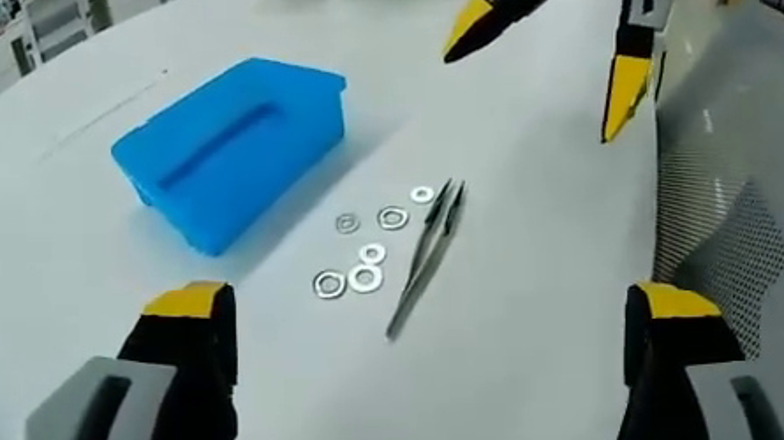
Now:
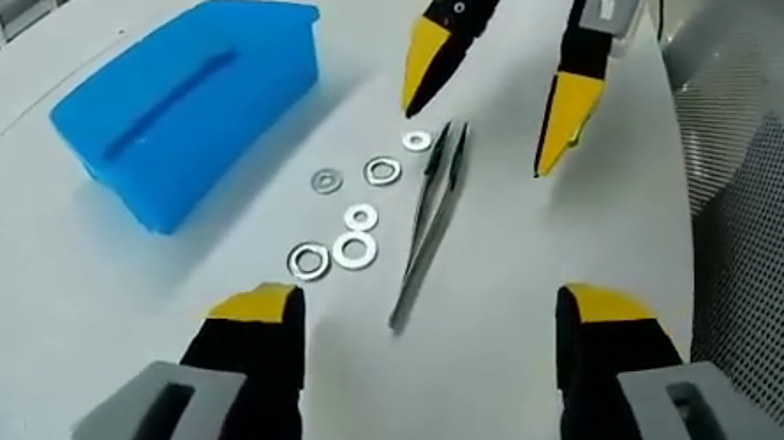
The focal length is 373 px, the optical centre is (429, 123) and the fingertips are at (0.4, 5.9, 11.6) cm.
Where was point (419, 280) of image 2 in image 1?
[412, 302]
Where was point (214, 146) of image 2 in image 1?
[257, 189]
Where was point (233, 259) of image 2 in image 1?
[270, 279]
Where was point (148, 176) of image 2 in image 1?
[200, 206]
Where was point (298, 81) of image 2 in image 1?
[327, 138]
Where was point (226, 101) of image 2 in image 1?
[269, 155]
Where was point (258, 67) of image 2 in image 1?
[293, 123]
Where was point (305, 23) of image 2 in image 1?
[334, 91]
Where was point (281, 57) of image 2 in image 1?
[312, 116]
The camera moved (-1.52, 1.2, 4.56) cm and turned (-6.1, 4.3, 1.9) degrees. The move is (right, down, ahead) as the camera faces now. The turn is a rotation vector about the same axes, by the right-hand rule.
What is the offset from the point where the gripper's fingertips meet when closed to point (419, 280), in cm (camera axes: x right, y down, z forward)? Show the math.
Same point in image 1: (412, 302)
Lens distortion: small
Without the rotation = (412, 302) rotated by (6.1, -4.3, -1.9) degrees = (390, 257)
Shift in x = 390 − 419 = -29 px
Pixels from centre = 390 − 429 = -39 px
Depth = (focal length × move right − pixels from centre × move ahead) / shift = (373 × (-1.52) − (-39) × 4.56) / (-29) = (-566.96 − (-177.84)) / (-29) = -389.12 / (-29) = 13.4 cm
Right of the camera ≈ -0.4 cm
Down from the camera ≈ 6.1 cm
From the fingertips = (right, down, depth) − fingertips = (-0.4, 6.1, 13.4) − (0.4, 5.9, 11.6) = (-0.8, 0.2, 1.8) cm
Between the fingers? no
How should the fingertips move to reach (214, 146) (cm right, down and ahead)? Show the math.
Same point in image 1: (257, 189)
Lens distortion: too large to triangulate
Estimated depth ≈ 17.1 cm
Right of the camera ≈ -11.2 cm
Down from the camera ≈ 1.2 cm
From the fingertips = (right, down, depth) − fingertips = (-11.2, 1.2, 17.1) − (0.4, 5.9, 11.6) = (-11.6, -4.7, 5.5) cm
Between the fingers? no
